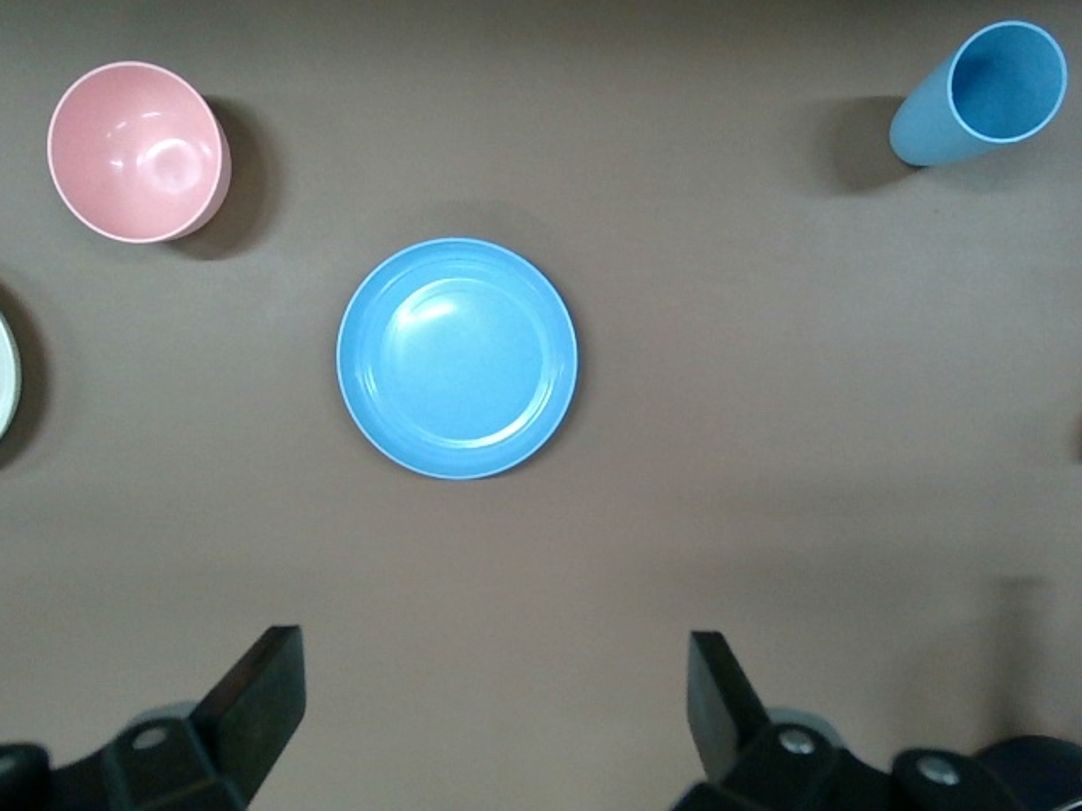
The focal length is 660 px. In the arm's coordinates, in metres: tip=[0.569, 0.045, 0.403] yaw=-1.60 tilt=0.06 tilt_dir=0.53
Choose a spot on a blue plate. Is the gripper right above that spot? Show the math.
Blue plate: pixel (457, 337)
Where the gripper would land: (543, 447)
Error right in the image ≈ -0.071 m
Error up in the image ≈ 0.094 m
Image right, in the arm's axes = (cos(yaw), sin(yaw)) = (cos(-1.60), sin(-1.60)) = (-0.029, -1.000)
Image up, in the arm's axes = (-sin(yaw), cos(yaw)) = (1.000, -0.029)
Move = error right × image right + error up × image up = -0.071 × (-0.029, -1.000) + 0.094 × (1.000, -0.029) = (0.096, 0.068) m
New position = tip + move = (0.569, 0.045) + (0.096, 0.068) = (0.665, 0.113) m
Distance to move = √(0.096² + 0.068²) = 0.118 m
Lined up (within 0.02 m)? 0.118 ≥ 0.02, so no
